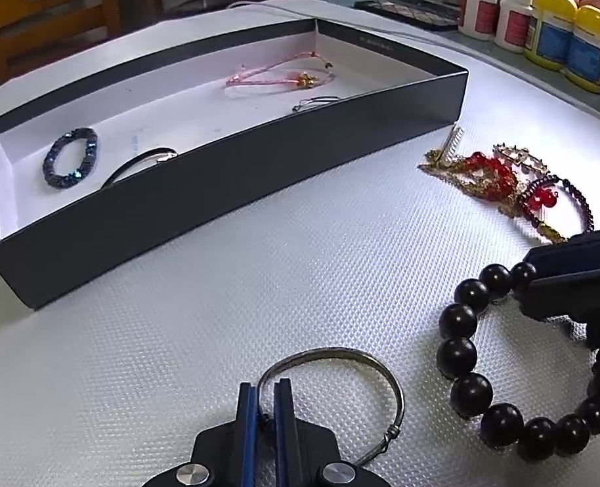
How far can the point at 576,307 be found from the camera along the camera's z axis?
12.8 cm

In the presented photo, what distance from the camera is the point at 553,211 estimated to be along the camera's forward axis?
7.95 inches

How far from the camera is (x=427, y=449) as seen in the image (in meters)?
0.112

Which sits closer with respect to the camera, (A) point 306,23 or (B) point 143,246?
(B) point 143,246

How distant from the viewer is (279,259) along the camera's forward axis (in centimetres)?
17.1

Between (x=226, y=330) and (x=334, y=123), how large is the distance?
0.117m

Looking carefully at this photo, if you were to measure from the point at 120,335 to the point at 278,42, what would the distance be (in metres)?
0.294

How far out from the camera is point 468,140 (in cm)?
25.4

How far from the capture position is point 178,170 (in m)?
0.159

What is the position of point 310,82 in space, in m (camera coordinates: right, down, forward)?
(0.010, -0.126, 0.298)

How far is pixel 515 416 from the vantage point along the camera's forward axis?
10.8 cm

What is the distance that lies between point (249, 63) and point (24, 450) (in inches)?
12.83

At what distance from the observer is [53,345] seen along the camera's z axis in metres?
0.138

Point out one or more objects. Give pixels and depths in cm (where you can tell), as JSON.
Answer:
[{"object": "black bead bracelet", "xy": [471, 362]}, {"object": "dark blue bead bracelet", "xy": [71, 165]}, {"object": "long dark tray", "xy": [202, 178], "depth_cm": 17.0}, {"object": "thin metal bangle", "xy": [353, 382]}, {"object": "pink string bracelet", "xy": [274, 75]}, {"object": "white table", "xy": [5, 388], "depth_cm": 12.1}]

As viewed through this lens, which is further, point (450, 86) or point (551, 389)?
point (450, 86)

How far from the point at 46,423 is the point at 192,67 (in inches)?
10.97

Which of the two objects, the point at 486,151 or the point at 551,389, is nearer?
the point at 551,389

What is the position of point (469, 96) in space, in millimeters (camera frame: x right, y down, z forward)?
(147, -130, 314)
